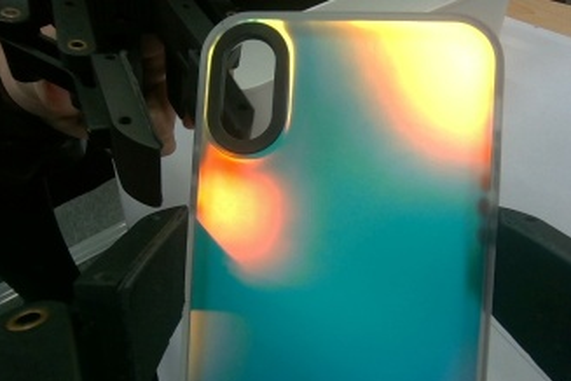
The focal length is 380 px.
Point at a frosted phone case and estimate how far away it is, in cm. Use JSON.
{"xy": [343, 212], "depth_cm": 8.0}
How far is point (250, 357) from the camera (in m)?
0.079
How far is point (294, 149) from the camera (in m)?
0.081
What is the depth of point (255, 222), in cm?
8.1
